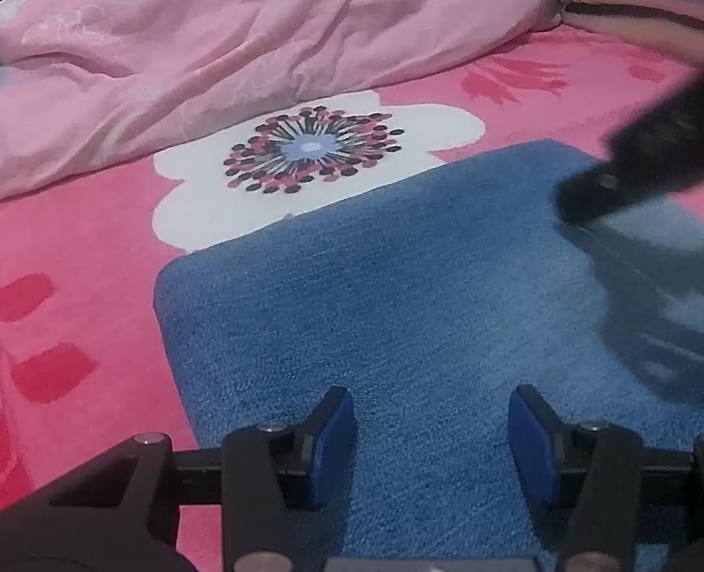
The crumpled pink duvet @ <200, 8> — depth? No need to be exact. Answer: Approximately 483 mm.
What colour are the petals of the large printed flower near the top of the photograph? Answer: White.
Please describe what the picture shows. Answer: The picture shows a folded piece of blue denim lying on a floral bedsheet beside crumpled pink fabric, with dark gripper fingers in the foreground and another dark, blurred device at the right.
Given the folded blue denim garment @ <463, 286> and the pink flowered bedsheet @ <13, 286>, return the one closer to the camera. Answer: The folded blue denim garment.
